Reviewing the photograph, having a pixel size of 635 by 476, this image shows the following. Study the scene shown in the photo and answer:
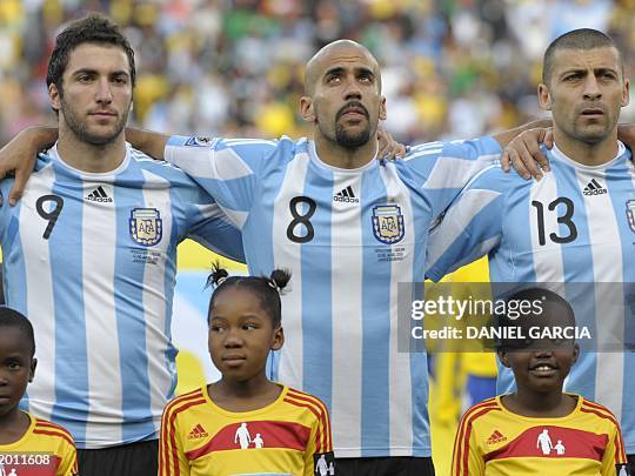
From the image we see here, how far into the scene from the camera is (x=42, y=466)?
9567 mm

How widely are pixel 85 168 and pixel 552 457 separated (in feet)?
8.02

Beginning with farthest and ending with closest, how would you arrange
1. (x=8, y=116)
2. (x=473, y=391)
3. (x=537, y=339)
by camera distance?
(x=8, y=116)
(x=473, y=391)
(x=537, y=339)

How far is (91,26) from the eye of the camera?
11.4 metres

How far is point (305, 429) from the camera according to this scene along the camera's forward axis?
9.75 m

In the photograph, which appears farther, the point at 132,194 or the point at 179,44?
the point at 179,44

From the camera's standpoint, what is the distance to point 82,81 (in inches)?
441

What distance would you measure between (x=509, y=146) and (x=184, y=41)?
92.1 feet

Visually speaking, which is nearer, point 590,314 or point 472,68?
point 590,314

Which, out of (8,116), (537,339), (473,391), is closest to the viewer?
(537,339)

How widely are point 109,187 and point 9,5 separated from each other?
28.9m

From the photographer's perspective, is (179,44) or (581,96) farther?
(179,44)

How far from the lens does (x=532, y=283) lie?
36.3 ft

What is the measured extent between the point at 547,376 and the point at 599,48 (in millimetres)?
1864

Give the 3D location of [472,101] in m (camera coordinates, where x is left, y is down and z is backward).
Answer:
(-2.06, -1.82, -38.74)

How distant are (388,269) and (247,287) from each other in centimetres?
114

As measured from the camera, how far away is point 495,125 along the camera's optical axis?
124 feet

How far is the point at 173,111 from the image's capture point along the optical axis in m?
37.2

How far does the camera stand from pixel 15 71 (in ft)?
123

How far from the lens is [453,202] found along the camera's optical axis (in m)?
11.6

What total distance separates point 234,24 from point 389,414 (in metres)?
30.3

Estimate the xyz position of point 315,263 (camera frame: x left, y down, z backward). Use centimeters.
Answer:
(1, 10, -1106)

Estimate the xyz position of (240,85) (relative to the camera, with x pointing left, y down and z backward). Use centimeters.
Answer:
(101, -201, -3829)
